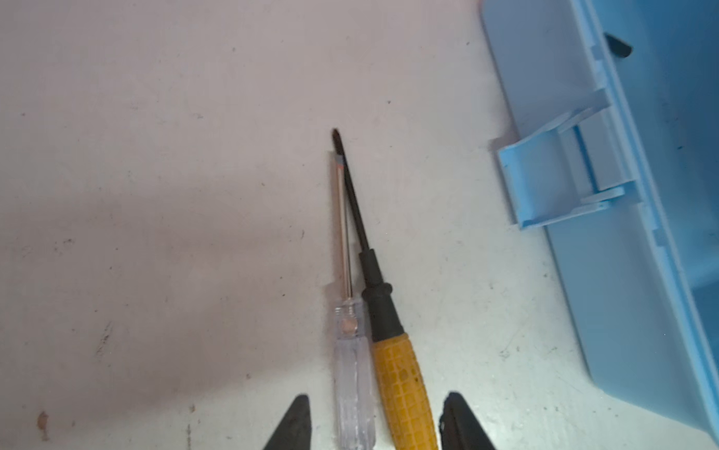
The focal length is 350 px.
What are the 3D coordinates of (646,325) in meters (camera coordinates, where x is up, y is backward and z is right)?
(-0.044, -0.156, 0.133)

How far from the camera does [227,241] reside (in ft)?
0.58

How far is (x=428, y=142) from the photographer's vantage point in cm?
20.7

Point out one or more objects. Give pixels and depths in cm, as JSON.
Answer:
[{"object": "yellow-handled screwdriver", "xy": [403, 400], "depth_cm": 16.0}]

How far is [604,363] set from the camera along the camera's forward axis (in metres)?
0.19

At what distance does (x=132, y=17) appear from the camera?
18.5cm

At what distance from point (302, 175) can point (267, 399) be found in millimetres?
105

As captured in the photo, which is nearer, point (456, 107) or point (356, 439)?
point (356, 439)

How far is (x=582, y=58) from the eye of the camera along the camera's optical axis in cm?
15.3

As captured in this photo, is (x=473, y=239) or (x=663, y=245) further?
(x=473, y=239)

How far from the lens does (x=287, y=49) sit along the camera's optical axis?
19.9 cm

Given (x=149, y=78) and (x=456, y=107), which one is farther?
(x=456, y=107)

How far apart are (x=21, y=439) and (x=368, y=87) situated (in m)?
0.22

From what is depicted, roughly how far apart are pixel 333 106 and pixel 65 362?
0.17 metres

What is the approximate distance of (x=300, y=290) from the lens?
0.18 m

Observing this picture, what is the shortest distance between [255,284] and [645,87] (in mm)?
299

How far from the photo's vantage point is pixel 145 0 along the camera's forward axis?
0.19 m

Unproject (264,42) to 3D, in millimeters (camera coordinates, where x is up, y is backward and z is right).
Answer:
(96, -197, -53)
